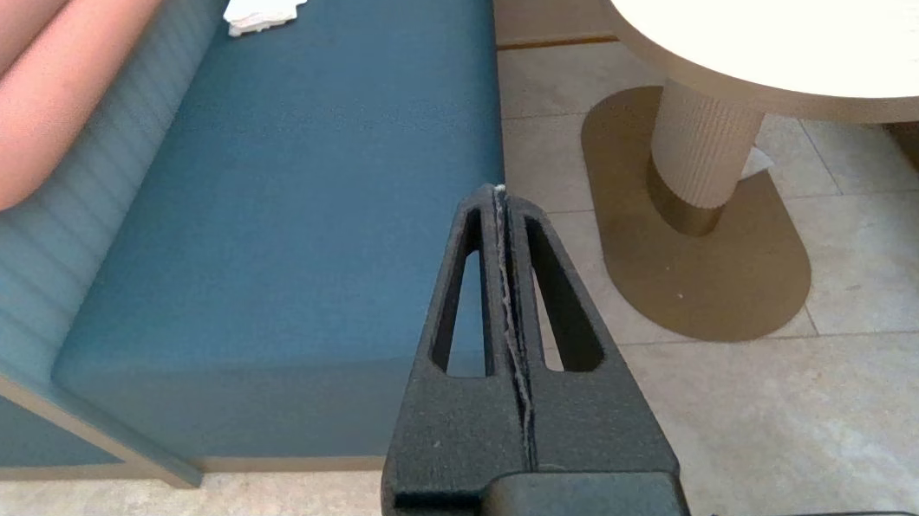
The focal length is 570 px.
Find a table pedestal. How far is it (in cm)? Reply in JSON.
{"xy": [707, 260], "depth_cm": 113.4}
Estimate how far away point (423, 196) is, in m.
0.719
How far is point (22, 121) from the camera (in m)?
0.588
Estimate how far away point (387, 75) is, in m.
0.893
